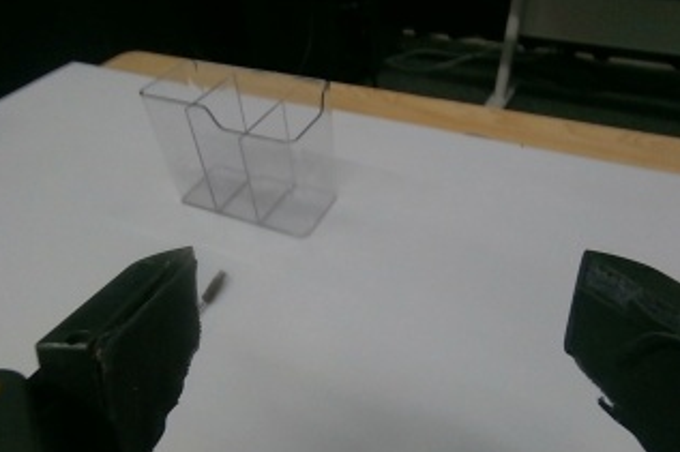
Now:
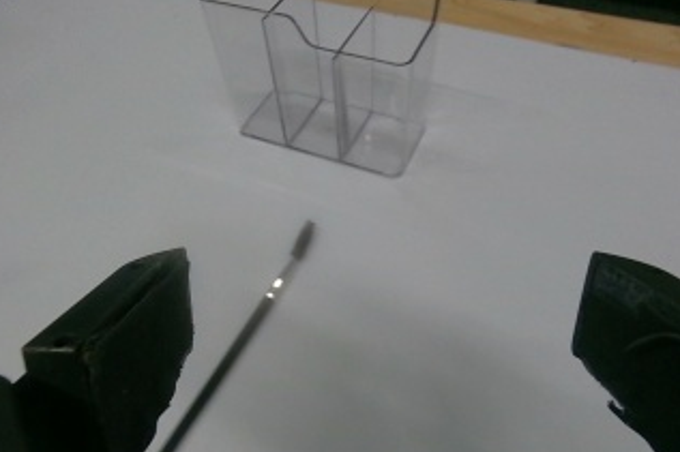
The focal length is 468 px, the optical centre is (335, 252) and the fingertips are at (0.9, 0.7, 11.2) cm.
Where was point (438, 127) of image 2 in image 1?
[347, 196]
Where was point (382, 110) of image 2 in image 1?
[304, 183]
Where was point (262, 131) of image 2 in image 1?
[201, 200]
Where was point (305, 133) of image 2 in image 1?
[235, 202]
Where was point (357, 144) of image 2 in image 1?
[276, 210]
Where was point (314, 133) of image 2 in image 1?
[243, 202]
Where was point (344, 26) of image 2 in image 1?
[262, 116]
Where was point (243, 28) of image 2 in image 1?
[174, 117]
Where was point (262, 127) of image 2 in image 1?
[201, 197]
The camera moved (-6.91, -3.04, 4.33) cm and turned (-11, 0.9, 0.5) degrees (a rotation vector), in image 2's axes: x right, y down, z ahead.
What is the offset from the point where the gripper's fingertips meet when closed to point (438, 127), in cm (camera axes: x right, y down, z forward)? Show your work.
In image 1: (347, 196)
Lens distortion: small
With the camera's turn undone = (347, 196) rotated by (11, -0.9, -0.5) degrees = (339, 101)
Disparity in x = 339 - 438 = -99 px
Pixels from centre = 339 - 335 = 4 px
Depth = (focal length * move right - pixels from centre * move ahead) / disparity = (468 * (-6.91) - 4 * 4.33) / (-99) = (-3233.88 - 17.32) / (-99) = -3251.2 / (-99) = 32.8 cm
Right of the camera = (x - centre x) * depth / focal length = (438 - 335) * 32.8 / 468 = 7.2 cm
Down from the camera = (y - centre y) * depth / focal length = (127 - 252) * 32.8 / 468 = -8.8 cm
Offset = (right, down, depth) - fingertips = (7.2, -8.8, 32.8) - (0.9, 0.7, 11.2) = (6.3, -9.5, 21.6) cm
Between the fingers? no
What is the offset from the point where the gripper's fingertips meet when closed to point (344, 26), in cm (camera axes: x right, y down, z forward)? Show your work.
In image 1: (262, 116)
Lens distortion: small
With the camera's turn undone = (262, 116) rotated by (11, -0.9, -0.5) degrees = (247, 12)
Disparity in x = 247 - 344 = -97 px
Pixels from centre = 247 - 335 = -88 px
Depth = (focal length * move right - pixels from centre * move ahead) / disparity = (468 * (-6.91) - (-88) * 4.33) / (-97) = (-3233.88 - (-381.04)) / (-97) = -2852.84 / (-97) = 29.4 cm
Right of the camera = (x - centre x) * depth / focal length = (344 - 335) * 29.4 / 468 = 0.6 cm
Down from the camera = (y - centre y) * depth / focal length = (26 - 252) * 29.4 / 468 = -14.2 cm
Offset = (right, down, depth) - fingertips = (0.6, -14.2, 29.4) - (0.9, 0.7, 11.2) = (-0.3, -14.9, 18.2) cm
Between the fingers? no
